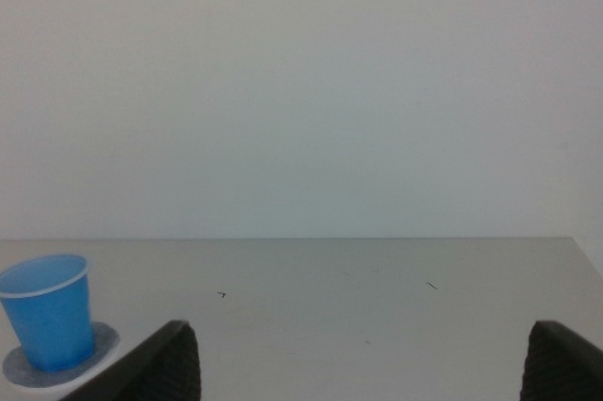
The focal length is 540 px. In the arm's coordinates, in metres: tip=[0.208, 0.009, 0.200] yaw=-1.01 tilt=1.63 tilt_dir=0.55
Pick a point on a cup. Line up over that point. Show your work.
Cup: at (47, 309)
Spot straight below the gripper: below the image
Gap right in the image: about -0.229 m
Gap up in the image: about 0.256 m
Image right, in the arm's axes = (cos(yaw), sin(yaw)) = (cos(-1.01), sin(-1.01)) = (0.532, -0.847)
Image up, in the arm's axes = (-sin(yaw), cos(yaw)) = (0.847, 0.532)
Move = gap right * image right + gap up * image up = -0.229 * (0.532, -0.847) + 0.256 * (0.847, 0.532) = (0.095, 0.330) m
Goal = tip + move = (0.208, 0.009) + (0.095, 0.330) = (0.303, 0.339) m
Distance to move = sqrt(0.095^2 + 0.330^2) = 0.343 m
Lined up before moving (within 0.02 m)? 0.343 >= 0.02, so no
